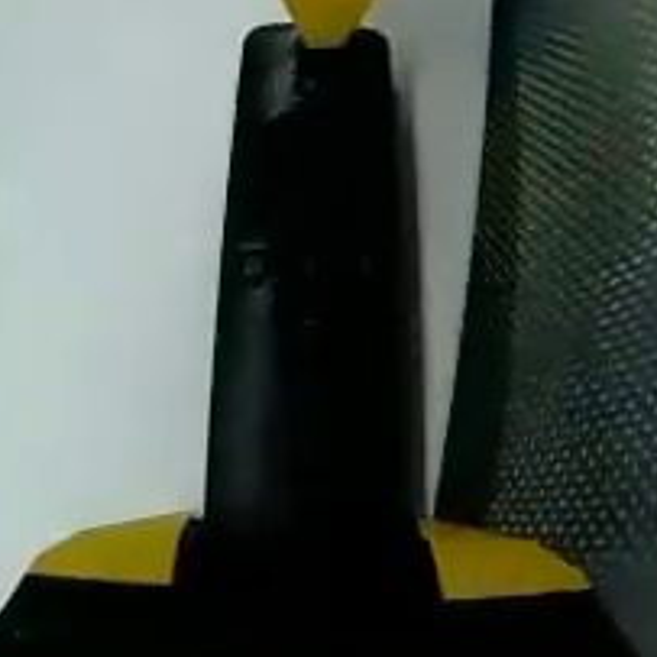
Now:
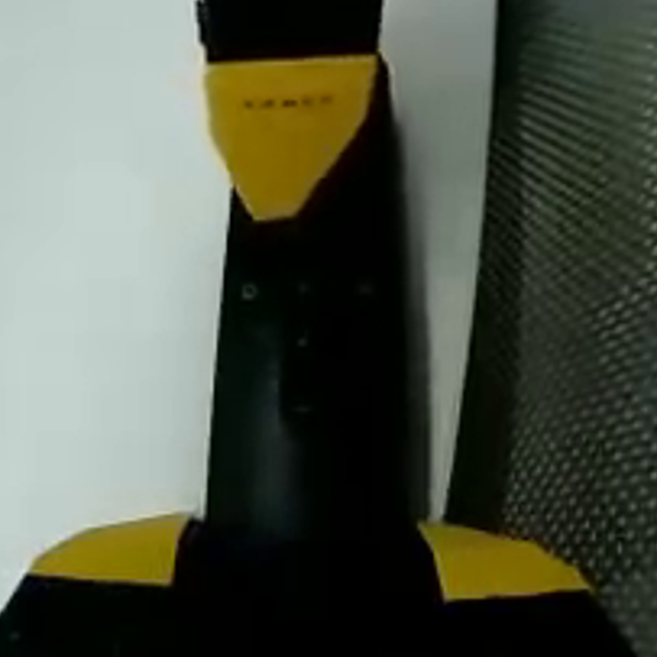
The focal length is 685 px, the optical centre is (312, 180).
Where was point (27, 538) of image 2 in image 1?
[29, 534]
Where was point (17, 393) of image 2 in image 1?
[10, 373]
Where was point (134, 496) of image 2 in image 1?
[127, 477]
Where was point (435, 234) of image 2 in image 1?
[432, 209]
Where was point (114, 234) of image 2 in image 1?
[106, 210]
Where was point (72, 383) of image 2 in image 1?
[65, 363]
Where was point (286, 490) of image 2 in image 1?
[279, 473]
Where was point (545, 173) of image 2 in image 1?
[544, 146]
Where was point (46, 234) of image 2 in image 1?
[38, 211]
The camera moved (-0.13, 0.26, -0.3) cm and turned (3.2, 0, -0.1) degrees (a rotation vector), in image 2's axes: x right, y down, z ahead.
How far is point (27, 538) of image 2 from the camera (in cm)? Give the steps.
Match in image 1: (29, 534)
Lens distortion: too large to triangulate
Depth ≈ 11.7 cm
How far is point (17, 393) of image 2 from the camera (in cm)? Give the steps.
Match in image 1: (10, 373)
Lens distortion: too large to triangulate
Depth ≈ 13.4 cm
